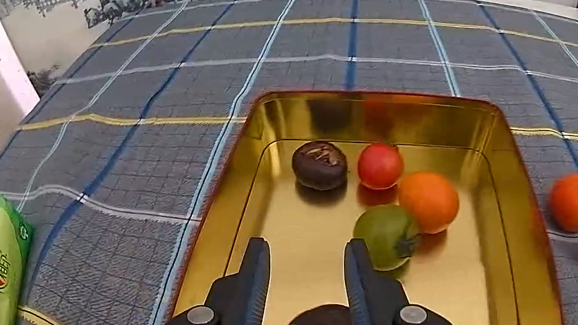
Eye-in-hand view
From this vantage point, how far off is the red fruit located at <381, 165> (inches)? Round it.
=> 9 inches
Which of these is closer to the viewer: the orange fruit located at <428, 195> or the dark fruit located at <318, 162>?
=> the orange fruit
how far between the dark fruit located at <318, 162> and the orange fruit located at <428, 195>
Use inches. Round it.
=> 3 inches
